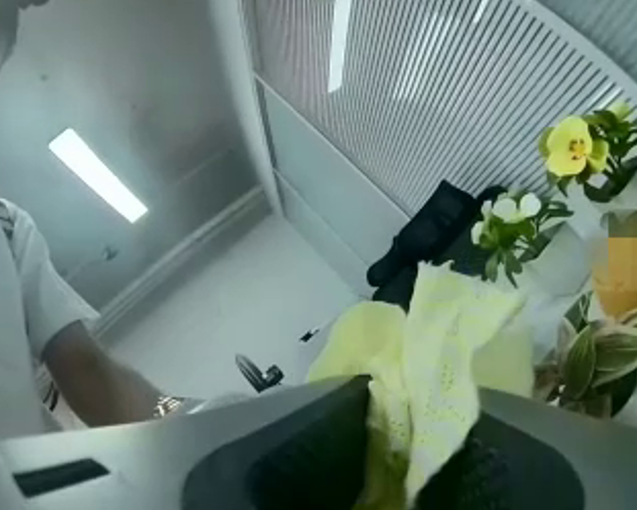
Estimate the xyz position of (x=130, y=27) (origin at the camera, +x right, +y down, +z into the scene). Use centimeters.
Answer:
(-135.4, -146.0, 167.8)

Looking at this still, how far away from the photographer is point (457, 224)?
37.64 inches

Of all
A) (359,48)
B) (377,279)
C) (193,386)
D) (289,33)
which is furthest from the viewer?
(193,386)

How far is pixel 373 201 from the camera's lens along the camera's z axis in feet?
5.540

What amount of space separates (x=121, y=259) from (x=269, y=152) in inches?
85.45

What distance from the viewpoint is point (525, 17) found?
0.462m

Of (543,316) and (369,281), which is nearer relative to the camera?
(543,316)

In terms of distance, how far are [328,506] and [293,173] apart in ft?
8.281

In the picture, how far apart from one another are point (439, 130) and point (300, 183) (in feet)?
5.534

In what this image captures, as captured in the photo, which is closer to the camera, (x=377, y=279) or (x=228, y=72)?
(x=377, y=279)

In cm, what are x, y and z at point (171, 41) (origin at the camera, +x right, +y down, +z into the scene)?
(-114.1, -148.8, 191.0)

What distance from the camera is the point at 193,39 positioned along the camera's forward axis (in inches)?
78.01

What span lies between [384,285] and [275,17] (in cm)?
149.9

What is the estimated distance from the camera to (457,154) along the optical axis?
36.76 inches

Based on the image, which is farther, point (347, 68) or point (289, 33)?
point (289, 33)

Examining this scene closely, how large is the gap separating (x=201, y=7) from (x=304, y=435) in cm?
252.5

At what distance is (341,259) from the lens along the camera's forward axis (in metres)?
3.033

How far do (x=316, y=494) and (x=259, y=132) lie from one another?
258.2 centimetres

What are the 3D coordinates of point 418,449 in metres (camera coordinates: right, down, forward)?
(0.028, 0.060, 0.084)

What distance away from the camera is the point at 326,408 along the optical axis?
89 mm

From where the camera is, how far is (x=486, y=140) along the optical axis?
79.3cm

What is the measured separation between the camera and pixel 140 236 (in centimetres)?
326.4

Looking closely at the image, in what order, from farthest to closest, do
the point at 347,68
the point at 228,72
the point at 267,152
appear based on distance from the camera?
1. the point at 267,152
2. the point at 228,72
3. the point at 347,68
